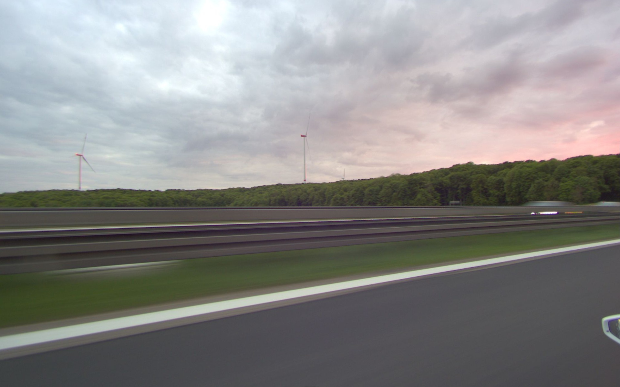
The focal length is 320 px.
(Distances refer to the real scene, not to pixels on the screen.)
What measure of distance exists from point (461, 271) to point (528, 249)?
404 cm

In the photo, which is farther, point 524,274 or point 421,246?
point 421,246

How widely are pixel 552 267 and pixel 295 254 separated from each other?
18.3 feet

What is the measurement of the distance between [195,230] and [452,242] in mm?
6854

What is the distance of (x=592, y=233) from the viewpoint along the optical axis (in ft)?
40.9

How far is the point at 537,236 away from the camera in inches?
435

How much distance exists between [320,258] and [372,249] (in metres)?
1.39

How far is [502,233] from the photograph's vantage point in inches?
429

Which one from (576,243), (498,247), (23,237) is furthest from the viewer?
(576,243)

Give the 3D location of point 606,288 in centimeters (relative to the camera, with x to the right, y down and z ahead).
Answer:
(498, 150, 537)

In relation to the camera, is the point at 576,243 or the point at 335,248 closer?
the point at 335,248

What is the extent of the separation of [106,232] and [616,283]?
9.53 meters

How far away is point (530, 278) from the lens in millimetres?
5901

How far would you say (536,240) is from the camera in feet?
33.7

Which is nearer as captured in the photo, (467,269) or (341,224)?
(467,269)

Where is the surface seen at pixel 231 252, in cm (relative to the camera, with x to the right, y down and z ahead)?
(-130, 88, 513)

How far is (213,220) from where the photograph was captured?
5.18 metres

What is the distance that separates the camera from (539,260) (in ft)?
24.9

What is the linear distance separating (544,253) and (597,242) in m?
4.32

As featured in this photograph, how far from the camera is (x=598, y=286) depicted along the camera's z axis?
17.8 feet

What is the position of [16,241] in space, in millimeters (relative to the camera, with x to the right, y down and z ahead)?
(-4987, 741, 5367)

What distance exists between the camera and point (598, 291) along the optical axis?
5.17 m

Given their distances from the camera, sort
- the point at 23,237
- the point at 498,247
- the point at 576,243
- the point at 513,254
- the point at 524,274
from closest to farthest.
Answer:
the point at 23,237, the point at 524,274, the point at 513,254, the point at 498,247, the point at 576,243
